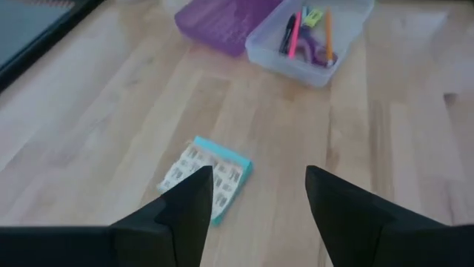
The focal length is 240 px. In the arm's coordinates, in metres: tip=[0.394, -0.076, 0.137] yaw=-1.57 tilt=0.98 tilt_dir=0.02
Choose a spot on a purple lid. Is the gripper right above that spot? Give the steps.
Purple lid: at (222, 21)
Spot straight below the gripper: (254, 247)
Offset right in the picture ~ -0.043 m
Offset up in the picture ~ 0.350 m
Picture right, in the arm's axes = (cos(yaw), sin(yaw)) = (cos(-1.57), sin(-1.57)) = (0.001, -1.000)
Picture up, in the arm's axes = (-sin(yaw), cos(yaw)) = (1.000, 0.001)
Move = offset right * picture right + offset up * picture up = -0.043 * (0.001, -1.000) + 0.350 * (1.000, 0.001) = (0.350, 0.043) m
Target = tip + move = (0.394, -0.076) + (0.350, 0.043) = (0.744, -0.033) m
Distance to move = sqrt(0.350**2 + 0.043**2) = 0.353 m
Lined up (within 0.02 m)? 0.353 >= 0.02, so no
